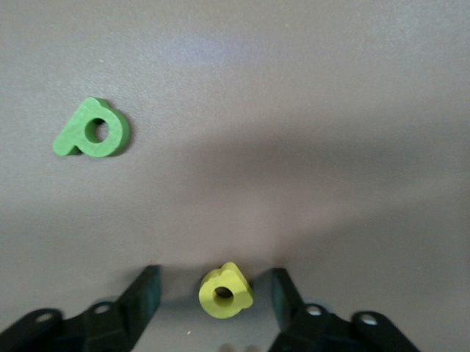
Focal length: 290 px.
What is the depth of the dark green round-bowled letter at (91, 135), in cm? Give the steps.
True size ≈ 2.5 cm
Opposite edges: (70, 119), (116, 153)
Size in pixels = sqrt((116 - 70)^2 + (153 - 119)^2) = 57 px
Distance = focal length * true size / size in pixels = 290 * 2.5 / 57 = 12.7 cm
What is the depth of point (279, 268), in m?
0.149
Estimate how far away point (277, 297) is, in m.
0.133
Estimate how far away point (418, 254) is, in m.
0.147
